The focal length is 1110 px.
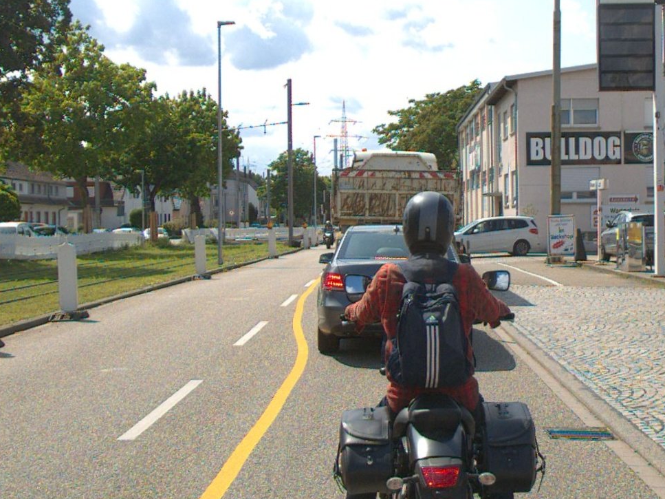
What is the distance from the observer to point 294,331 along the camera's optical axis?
15622 millimetres

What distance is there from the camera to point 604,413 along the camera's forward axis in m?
8.99

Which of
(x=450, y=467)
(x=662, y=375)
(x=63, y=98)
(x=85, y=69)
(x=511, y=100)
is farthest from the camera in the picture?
(x=85, y=69)

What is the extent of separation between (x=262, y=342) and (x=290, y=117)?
2224 inches

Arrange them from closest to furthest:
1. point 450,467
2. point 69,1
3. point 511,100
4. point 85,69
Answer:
point 450,467 < point 69,1 < point 511,100 < point 85,69

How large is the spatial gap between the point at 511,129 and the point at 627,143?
587cm

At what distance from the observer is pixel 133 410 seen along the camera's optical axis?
30.7 feet

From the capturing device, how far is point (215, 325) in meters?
16.8

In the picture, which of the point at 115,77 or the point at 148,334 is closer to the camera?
the point at 148,334

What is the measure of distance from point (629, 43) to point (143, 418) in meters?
19.1

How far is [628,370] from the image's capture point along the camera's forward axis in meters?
11.0

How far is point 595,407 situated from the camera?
9365 mm

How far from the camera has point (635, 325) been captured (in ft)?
51.0

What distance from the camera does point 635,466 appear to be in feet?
23.0

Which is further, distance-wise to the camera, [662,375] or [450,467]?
[662,375]

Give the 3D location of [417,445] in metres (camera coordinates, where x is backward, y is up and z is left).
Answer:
(-4.69, -0.79, -0.36)

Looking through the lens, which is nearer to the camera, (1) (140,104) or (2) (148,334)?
(2) (148,334)

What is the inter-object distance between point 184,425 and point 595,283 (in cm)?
1758

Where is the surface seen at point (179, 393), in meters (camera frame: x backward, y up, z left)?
(-10.17, -1.23, 1.38)

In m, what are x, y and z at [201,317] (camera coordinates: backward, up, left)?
(-18.26, -1.05, 2.11)

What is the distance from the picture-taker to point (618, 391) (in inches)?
388

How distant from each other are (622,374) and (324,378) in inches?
117

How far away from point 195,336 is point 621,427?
26.4 feet
